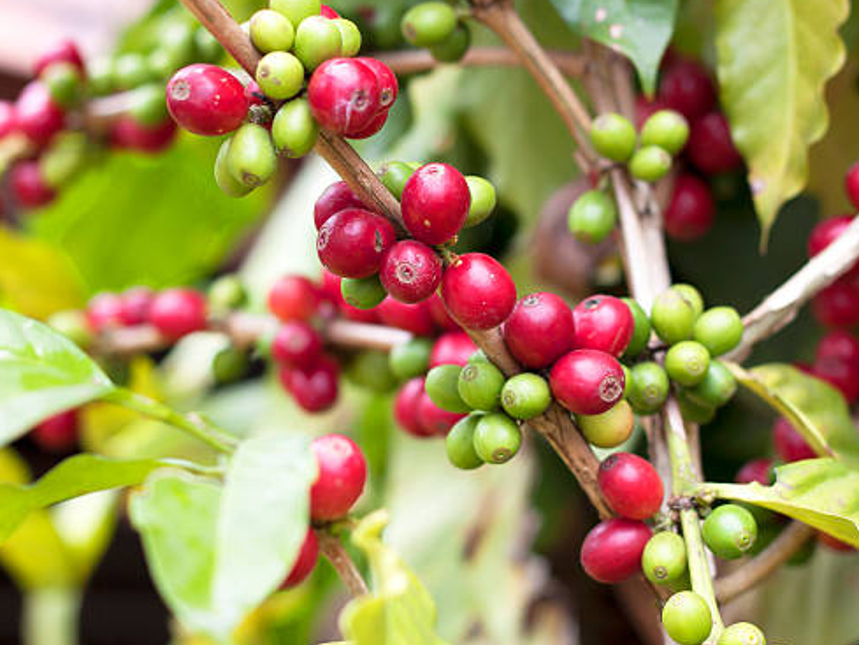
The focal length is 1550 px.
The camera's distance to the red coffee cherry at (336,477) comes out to 26.4 cm.
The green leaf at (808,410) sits 29.8 cm from the camera.
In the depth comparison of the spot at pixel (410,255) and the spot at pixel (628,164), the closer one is the spot at pixel (410,255).
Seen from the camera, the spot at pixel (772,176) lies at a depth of 30.3 cm.
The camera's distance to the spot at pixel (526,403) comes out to 24.8 cm.
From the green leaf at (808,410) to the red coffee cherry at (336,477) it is 9.4 cm.
